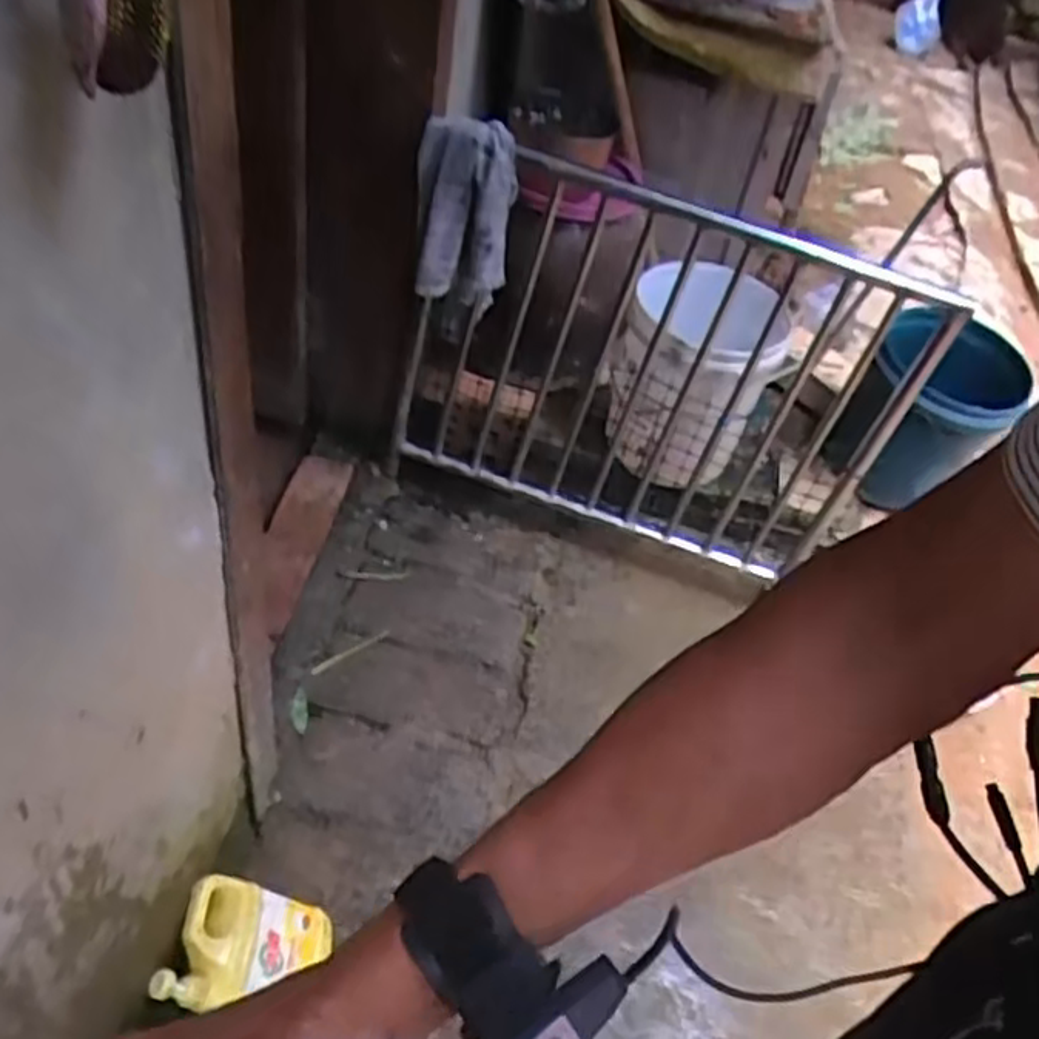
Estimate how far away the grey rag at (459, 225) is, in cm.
143.3
